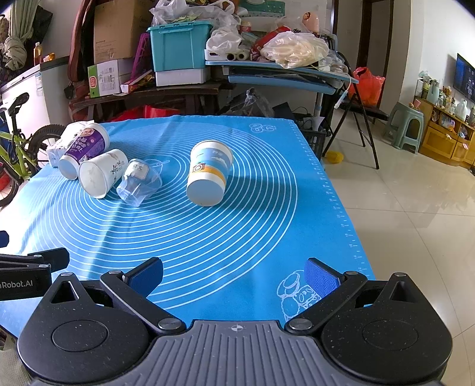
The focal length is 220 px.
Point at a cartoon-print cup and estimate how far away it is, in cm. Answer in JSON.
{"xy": [209, 172], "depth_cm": 27.3}
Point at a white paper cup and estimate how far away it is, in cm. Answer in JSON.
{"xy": [102, 172], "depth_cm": 27.9}
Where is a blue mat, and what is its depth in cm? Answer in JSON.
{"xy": [252, 237], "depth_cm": 25.8}
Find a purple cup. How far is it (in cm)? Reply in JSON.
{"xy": [84, 150], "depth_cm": 34.2}
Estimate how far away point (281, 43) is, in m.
0.747
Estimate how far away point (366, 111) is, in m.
1.143
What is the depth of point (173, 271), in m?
0.217
